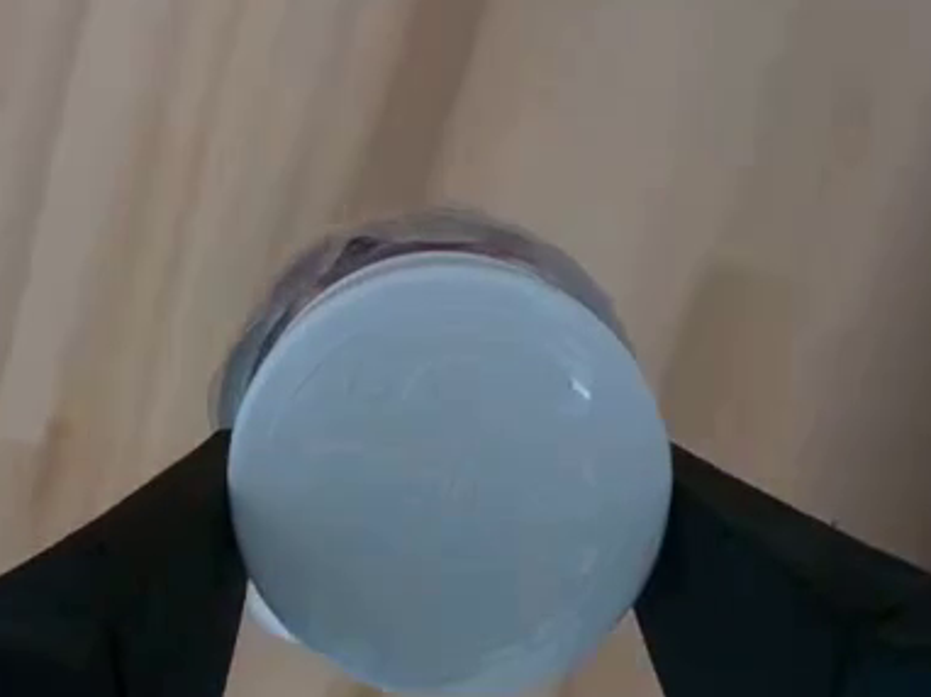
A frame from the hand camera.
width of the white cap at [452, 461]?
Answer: 4.9 cm
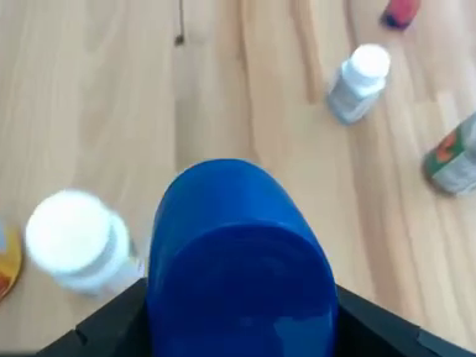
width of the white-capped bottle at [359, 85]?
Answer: 5.0 cm
